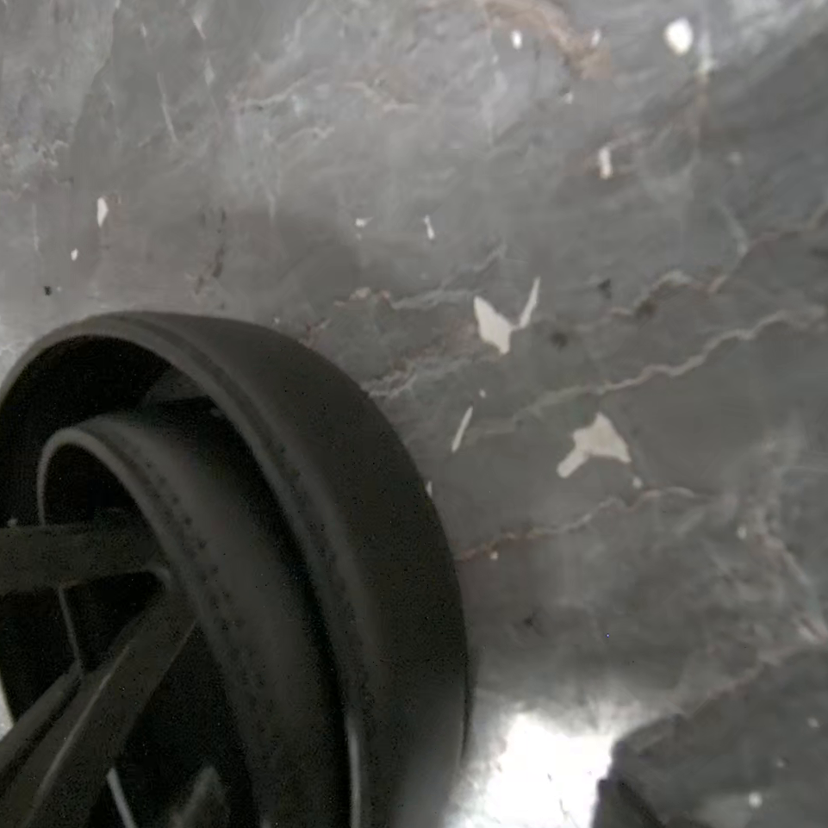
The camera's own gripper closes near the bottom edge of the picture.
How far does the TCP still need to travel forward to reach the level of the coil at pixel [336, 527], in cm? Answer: roughly 1.2 cm
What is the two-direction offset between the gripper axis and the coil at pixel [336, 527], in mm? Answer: 13 mm to the left, 42 mm up
